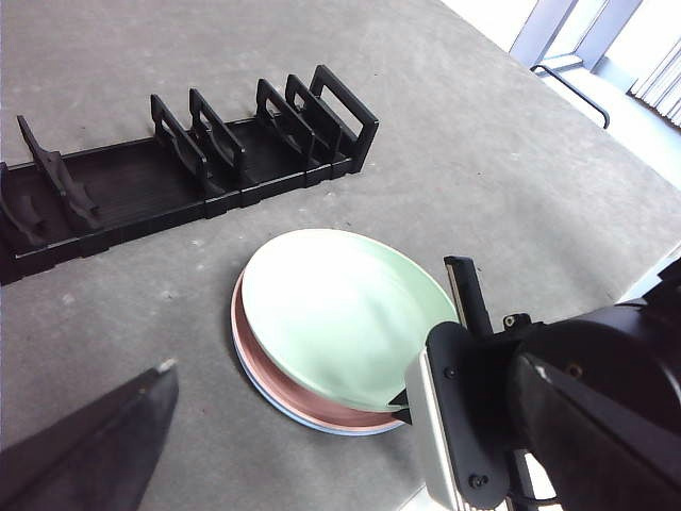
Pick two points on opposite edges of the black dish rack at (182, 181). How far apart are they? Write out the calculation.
Real span: about 13.1 cm
Edges: (155, 95), (195, 220)
Span in the image = sqrt((195 - 155)^2 + (220 - 95)^2) = 131 px
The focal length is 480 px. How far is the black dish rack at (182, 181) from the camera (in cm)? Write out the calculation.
Depth = focal length * real span / span in the image = 480 * 13.1 / 131 = 48.0 cm
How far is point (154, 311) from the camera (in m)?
0.43
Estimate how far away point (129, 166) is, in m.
0.52
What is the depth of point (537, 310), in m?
0.57
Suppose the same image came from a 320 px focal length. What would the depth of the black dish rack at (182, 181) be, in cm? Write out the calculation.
Depth = focal length * real span / span in the image = 320 * 13.1 / 131 = 32.0 cm
